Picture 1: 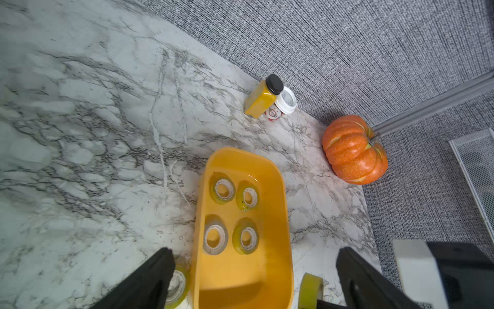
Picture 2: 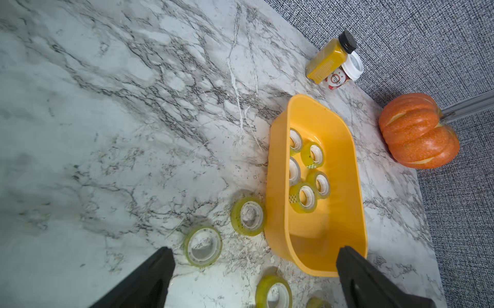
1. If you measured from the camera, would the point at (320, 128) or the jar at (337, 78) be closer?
The point at (320, 128)
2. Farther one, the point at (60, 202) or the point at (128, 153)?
The point at (128, 153)
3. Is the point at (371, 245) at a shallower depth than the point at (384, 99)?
Yes
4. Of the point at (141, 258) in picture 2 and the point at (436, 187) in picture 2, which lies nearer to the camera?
The point at (141, 258) in picture 2
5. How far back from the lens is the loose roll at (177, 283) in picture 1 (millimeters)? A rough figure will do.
238 mm
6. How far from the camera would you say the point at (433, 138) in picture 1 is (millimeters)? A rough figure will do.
579 mm
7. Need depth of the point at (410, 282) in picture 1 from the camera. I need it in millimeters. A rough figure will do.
114 mm
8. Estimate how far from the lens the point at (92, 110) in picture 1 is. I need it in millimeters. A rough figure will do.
249 mm
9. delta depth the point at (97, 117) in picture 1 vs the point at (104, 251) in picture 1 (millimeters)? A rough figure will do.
40 mm
